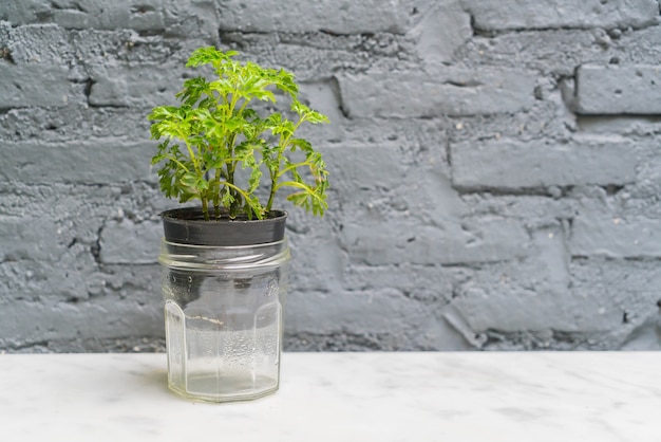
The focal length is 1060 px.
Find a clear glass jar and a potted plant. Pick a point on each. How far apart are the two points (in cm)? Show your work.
Clear glass jar: pixel (224, 319), depth ≈ 80.4 cm
Potted plant: pixel (230, 221), depth ≈ 79.3 cm
Offset across the image ≈ 7.4 cm
Depth offset = 80.4 - 79.3 = 1.1 cm
Straight-line distance = sqrt(offset across the image^2 + depth offset^2) = sqrt(7.4^2 + 1.1^2) = 7.5 cm
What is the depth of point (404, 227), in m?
0.965
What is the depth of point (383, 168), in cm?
95.8
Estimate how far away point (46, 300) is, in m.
0.960
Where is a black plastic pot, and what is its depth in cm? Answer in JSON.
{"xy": [221, 228], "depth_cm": 78.9}
